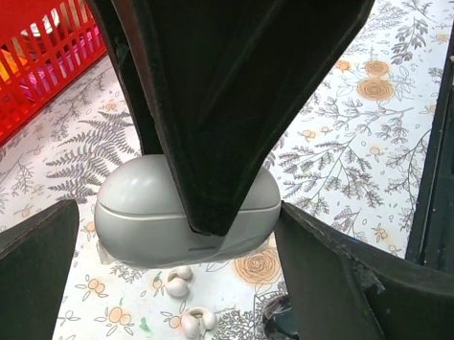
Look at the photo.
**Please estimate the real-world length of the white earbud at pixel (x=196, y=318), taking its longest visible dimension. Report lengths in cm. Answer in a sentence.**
End to end, the white earbud at pixel (x=196, y=318) spans about 2.7 cm.

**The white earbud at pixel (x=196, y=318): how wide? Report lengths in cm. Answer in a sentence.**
The physical width of the white earbud at pixel (x=196, y=318) comes out to 1.8 cm.

